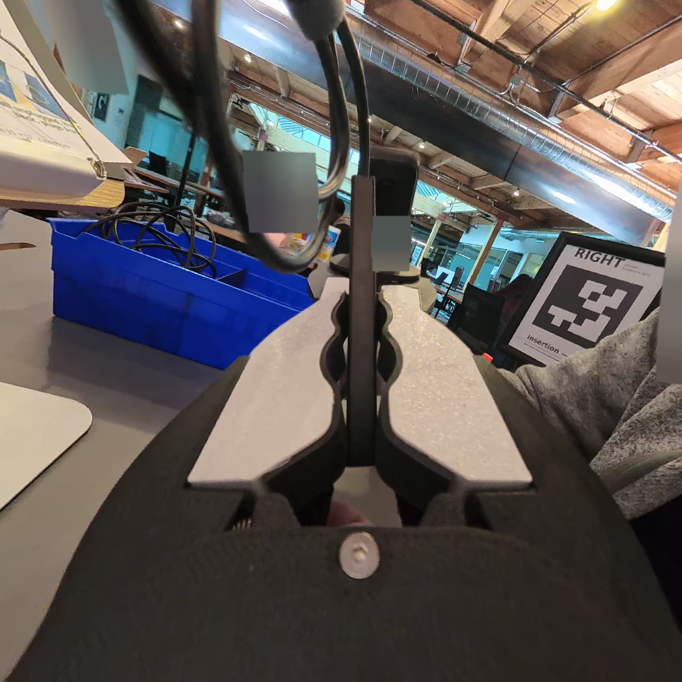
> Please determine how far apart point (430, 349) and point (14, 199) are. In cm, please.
21.1
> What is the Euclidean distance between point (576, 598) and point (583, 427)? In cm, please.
41.0
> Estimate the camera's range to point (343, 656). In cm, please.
4.2
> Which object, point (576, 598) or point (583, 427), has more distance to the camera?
point (583, 427)
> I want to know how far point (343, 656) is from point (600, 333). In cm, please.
80.2
